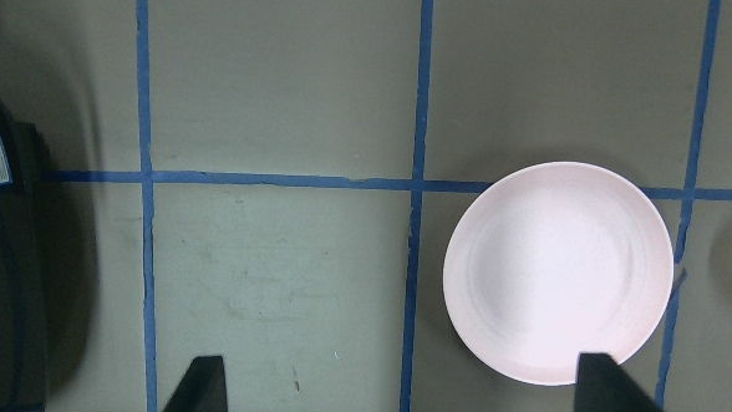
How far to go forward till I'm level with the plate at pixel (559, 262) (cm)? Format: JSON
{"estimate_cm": 35.6}

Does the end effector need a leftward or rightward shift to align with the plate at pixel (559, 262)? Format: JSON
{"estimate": "right"}

